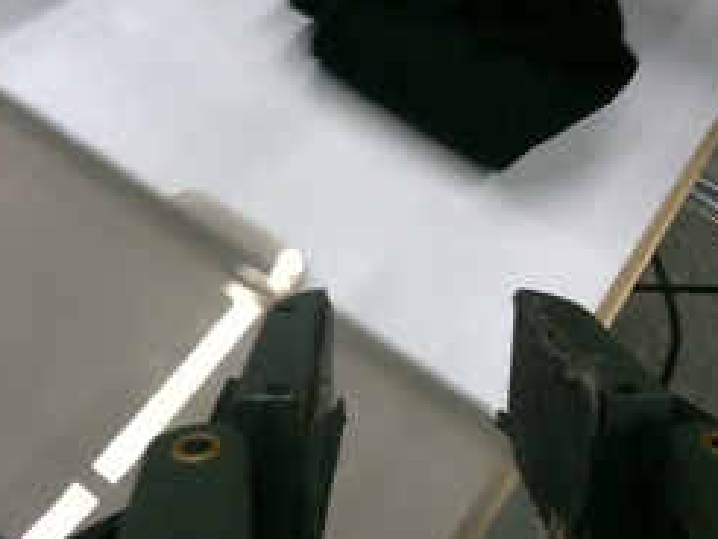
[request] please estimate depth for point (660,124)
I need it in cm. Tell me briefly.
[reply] The camera sees point (660,124) at a depth of 22.5 cm.
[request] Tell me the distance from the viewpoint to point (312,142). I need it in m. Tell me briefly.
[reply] The estimated depth of point (312,142) from the camera is 0.197 m.
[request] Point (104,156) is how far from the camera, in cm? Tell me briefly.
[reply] The estimated depth of point (104,156) from the camera is 18.2 cm.
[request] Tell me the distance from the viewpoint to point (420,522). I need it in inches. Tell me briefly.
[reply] The distance between the lens and point (420,522) is 5.6 in.
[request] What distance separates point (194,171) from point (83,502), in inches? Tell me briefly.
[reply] A string stretched from point (194,171) to point (83,502) would measure 3.7 in.
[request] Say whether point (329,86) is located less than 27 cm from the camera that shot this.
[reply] Yes
